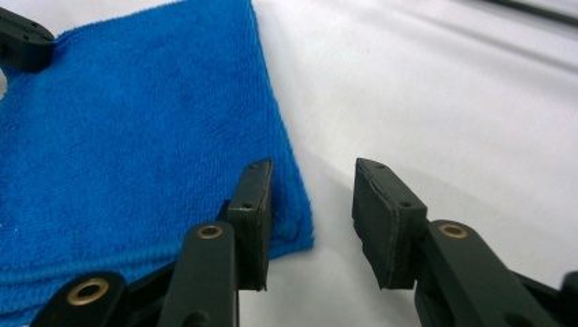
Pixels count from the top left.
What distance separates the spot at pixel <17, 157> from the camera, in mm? Approx. 141 mm.
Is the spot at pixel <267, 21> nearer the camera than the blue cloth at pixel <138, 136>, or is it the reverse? The blue cloth at pixel <138, 136>.
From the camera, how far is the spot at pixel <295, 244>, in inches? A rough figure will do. Approx. 4 in.
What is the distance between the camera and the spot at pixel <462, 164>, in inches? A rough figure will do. Approx. 5 in.
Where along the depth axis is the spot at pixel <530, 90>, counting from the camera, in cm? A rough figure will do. Approx. 13 cm.
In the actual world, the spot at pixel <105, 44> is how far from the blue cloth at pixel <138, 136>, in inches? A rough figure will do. Approx. 3 in.
